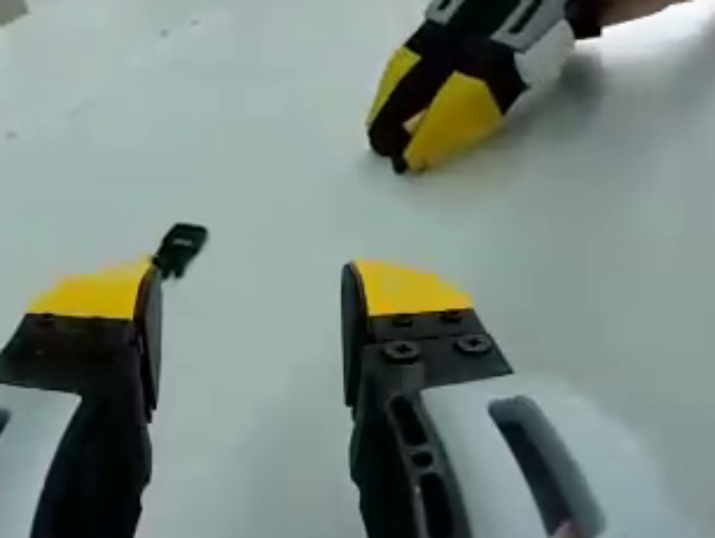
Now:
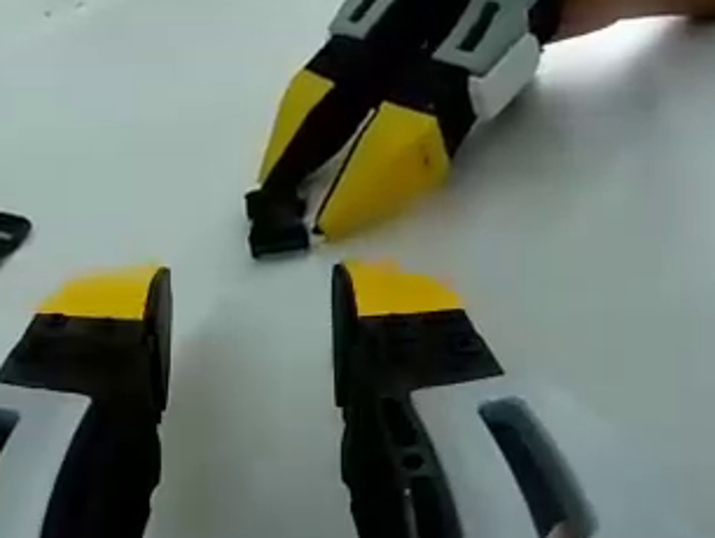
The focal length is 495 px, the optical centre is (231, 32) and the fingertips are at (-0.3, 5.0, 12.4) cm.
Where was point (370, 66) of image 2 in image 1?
[447, 44]
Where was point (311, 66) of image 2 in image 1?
[408, 44]
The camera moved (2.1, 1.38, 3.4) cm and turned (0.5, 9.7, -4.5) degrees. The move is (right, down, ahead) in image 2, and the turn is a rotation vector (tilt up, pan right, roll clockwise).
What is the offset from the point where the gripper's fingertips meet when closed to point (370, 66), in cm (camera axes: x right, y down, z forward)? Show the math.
In image 1: (447, 44)
Lens distortion: too large to triangulate
Depth by eye ≈ 18.5 cm
Right of the camera ≈ 5.4 cm
Down from the camera ≈ 1.3 cm
Offset = (right, down, depth) - fingertips = (5.4, 1.3, 18.5) - (-0.3, 5.0, 12.4) = (5.7, -3.7, 6.1) cm
Between the fingers? no
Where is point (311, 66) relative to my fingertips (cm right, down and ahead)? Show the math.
In image 1: (408, 44)
Lens distortion: too large to triangulate
Depth by eye ≈ 19.3 cm
Right of the camera = (x - centre x) * depth / focal length = (311 - 231) * 19.3 / 495 = 3.1 cm
Down from the camera = (y - centre y) * depth / focal length = (66 - 32) * 19.3 / 495 = 1.3 cm
Offset = (right, down, depth) - fingertips = (3.1, 1.3, 19.3) - (-0.3, 5.0, 12.4) = (3.4, -3.7, 6.9) cm
Between the fingers? no
